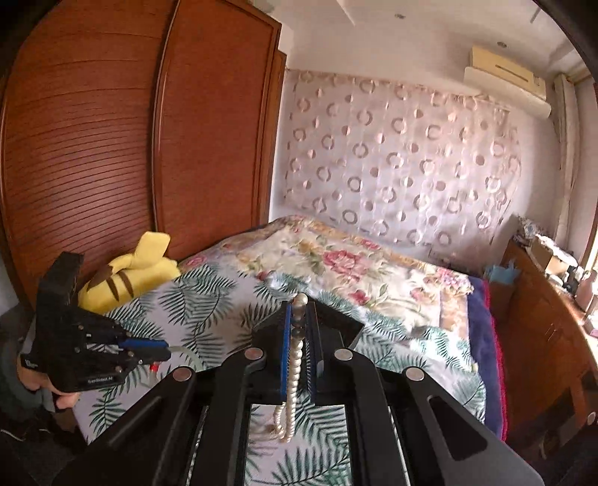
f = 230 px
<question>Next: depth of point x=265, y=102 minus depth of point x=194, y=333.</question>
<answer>82 centimetres</answer>
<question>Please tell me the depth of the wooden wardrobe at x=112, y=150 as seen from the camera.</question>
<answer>59 centimetres</answer>
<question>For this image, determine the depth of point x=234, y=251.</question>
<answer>108 centimetres</answer>
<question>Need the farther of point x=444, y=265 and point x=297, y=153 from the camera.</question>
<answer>point x=297, y=153</answer>
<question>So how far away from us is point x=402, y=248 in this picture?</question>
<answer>201 centimetres</answer>
